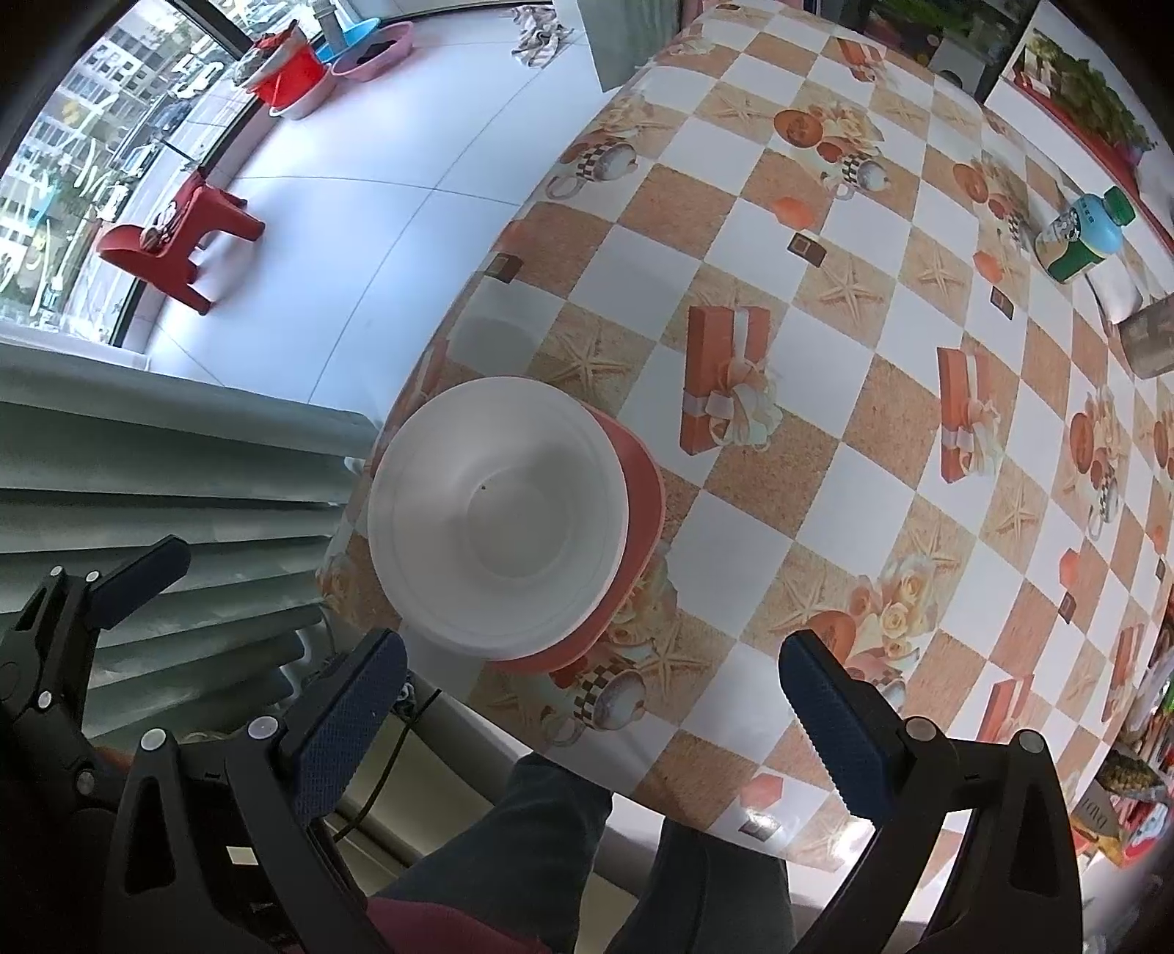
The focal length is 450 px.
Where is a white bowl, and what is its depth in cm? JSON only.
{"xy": [499, 494], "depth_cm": 24.5}
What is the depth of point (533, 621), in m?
0.201
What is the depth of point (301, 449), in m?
0.647
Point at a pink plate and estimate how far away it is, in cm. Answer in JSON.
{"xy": [642, 475], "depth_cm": 21.1}
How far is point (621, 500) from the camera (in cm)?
18.9
